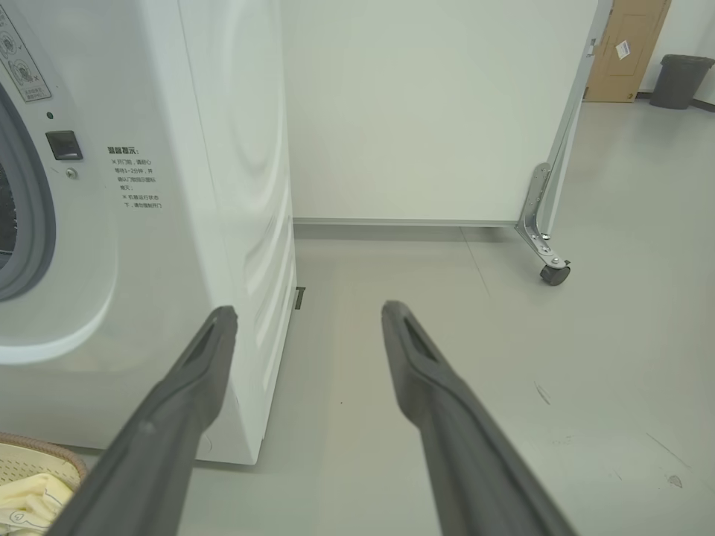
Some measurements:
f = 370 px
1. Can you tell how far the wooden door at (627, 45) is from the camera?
89.3 in.
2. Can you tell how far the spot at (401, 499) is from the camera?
19.4 in.
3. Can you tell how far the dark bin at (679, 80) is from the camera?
95.2 in.
